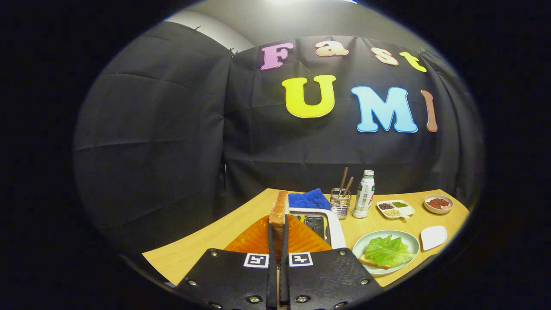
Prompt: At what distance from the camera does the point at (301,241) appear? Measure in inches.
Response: 3.5 in

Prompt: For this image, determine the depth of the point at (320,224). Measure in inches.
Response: 7.9 in

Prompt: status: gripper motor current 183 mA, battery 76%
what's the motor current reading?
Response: The gripper motor current is 183 mA.

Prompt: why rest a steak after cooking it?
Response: Resting lets the juices settle back into the meat so fewer run out when you cut it.

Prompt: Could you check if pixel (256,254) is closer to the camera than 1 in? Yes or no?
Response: no

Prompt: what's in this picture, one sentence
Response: A gripper faces a wooden table set with leafy greens, small dishes, a bottle and a utensil holder, in front of a black curtain with colorful letters on it.

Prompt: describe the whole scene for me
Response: A fisheye view looks past a black gripper with orange fingers at a light wood table. On the table are a white rectangular item with a dark inside, a blue cloth, a utensil holder, a bottle, a plate of green leaves and some small dishes. Black fabric hangs behind it with colorful letters reading "Fast UMI".

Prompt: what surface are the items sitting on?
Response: They're on a light wood tabletop.

